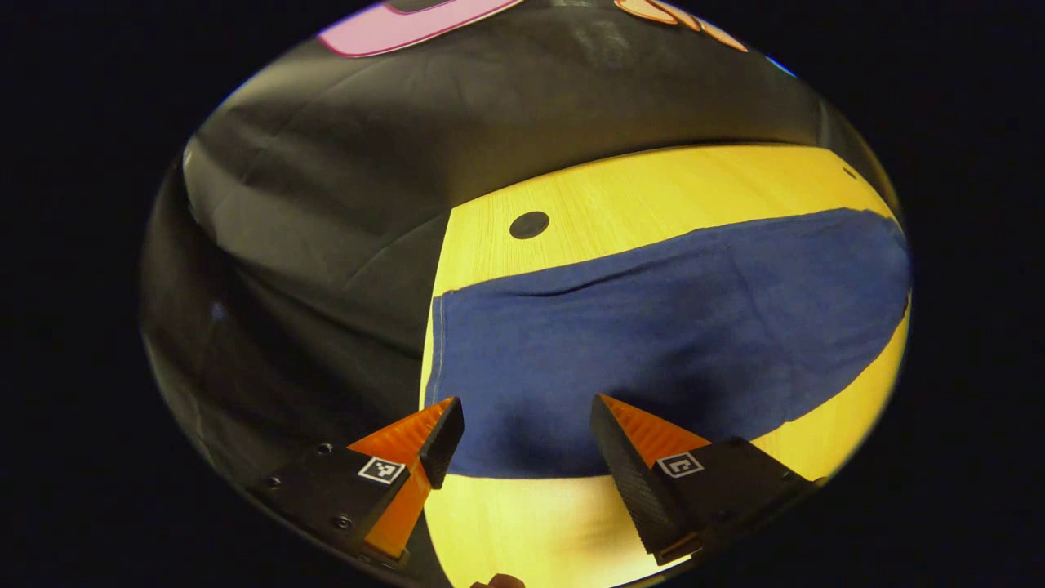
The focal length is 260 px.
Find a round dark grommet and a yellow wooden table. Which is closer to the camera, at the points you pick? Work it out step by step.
Round dark grommet: pixel (529, 224), depth ≈ 30.7 cm
Yellow wooden table: pixel (653, 196), depth ≈ 27.1 cm
Depths: 27.1 < 30.7
Closer to the camera: yellow wooden table
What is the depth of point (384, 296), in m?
0.45
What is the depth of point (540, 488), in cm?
13.6
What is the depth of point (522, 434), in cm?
16.3
